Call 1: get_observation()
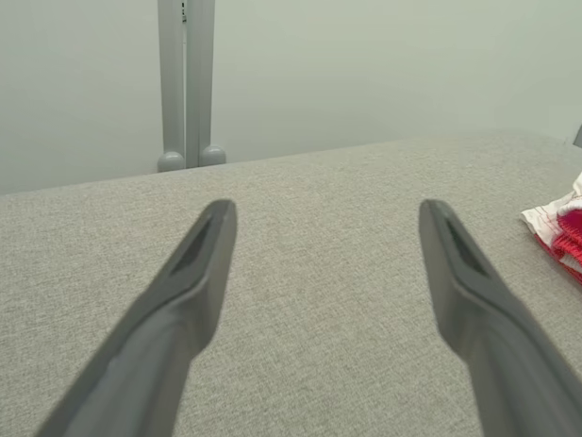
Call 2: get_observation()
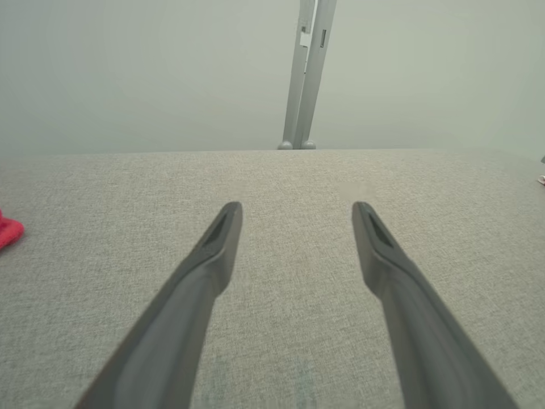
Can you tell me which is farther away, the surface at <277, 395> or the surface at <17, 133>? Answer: the surface at <17, 133>
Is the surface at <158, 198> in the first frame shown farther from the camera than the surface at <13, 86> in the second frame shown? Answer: no
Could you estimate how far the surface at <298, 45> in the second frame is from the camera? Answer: approximately 587 mm
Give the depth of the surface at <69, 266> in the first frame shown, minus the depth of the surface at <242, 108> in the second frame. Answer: -355 mm
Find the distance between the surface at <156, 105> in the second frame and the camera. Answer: approximately 589 mm
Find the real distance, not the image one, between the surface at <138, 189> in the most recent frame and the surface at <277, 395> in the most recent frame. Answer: approximately 223 mm
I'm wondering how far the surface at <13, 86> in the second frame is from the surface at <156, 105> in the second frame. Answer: approximately 248 mm
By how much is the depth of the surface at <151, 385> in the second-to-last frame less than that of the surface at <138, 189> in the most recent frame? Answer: 214 mm
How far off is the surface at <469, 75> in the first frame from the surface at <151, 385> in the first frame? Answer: approximately 973 mm
